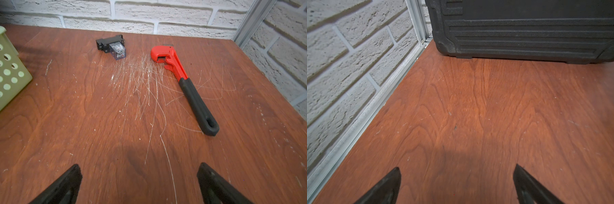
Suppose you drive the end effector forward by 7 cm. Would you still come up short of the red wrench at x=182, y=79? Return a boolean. True
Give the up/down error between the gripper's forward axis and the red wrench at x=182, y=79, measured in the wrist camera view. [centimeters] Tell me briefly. Roughly 2.1 cm up.
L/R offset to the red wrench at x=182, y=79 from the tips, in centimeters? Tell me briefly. Best guess: 8.6 cm to the right.
